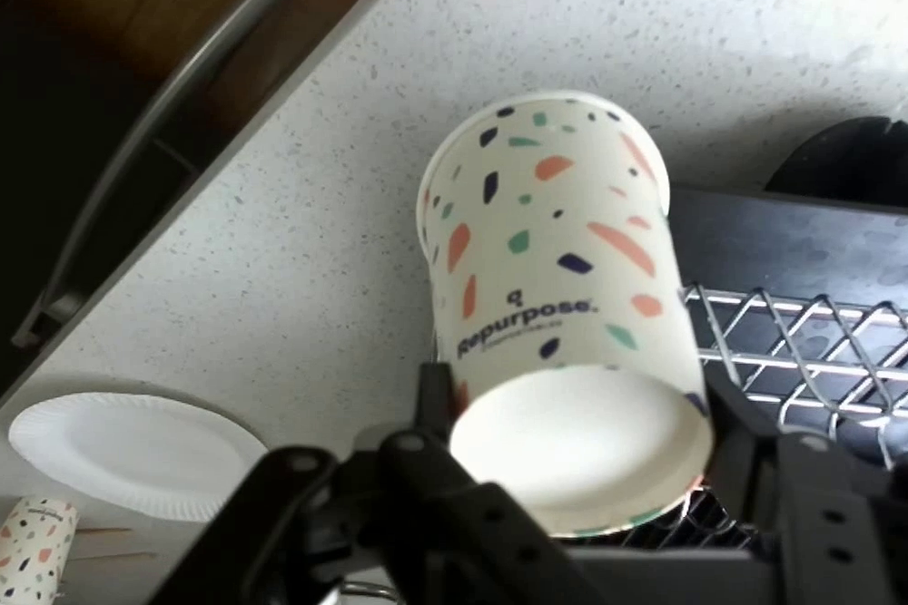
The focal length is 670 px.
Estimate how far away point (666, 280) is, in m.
0.156
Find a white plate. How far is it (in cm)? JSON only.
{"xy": [142, 449], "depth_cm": 58.9}
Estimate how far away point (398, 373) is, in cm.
47.8
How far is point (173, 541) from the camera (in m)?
0.757
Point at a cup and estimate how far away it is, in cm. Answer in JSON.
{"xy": [566, 343], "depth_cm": 13.3}
